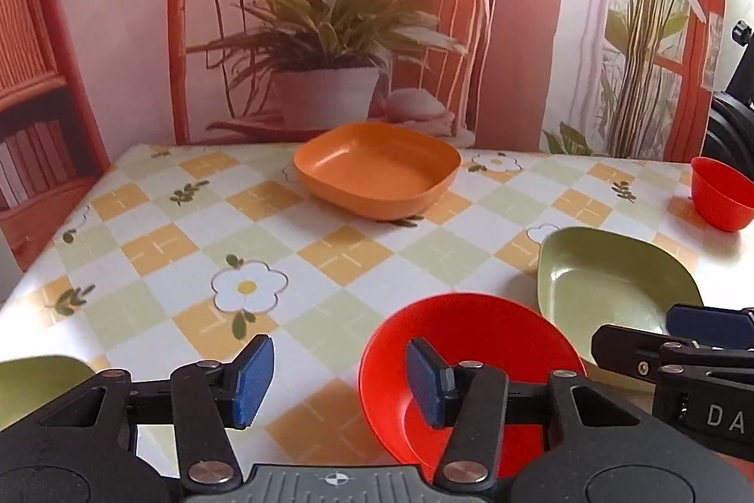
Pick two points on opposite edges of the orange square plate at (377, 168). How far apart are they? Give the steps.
True size ≈ 15.4 cm
Opposite edges: (299, 149), (448, 190)
Size in pixels = √((448 - 299)² + (190 - 149)²) = 155 px
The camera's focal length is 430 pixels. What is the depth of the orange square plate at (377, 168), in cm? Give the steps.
Depth = focal length × true size / size in pixels = 430 × 15.4 / 155 = 42.7 cm
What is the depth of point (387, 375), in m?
0.22
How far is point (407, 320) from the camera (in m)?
0.23
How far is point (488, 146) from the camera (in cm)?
63.4
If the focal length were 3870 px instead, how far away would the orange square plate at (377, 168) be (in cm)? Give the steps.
Depth = focal length × true size / size in pixels = 3870 × 15.4 / 155 = 384.5 cm
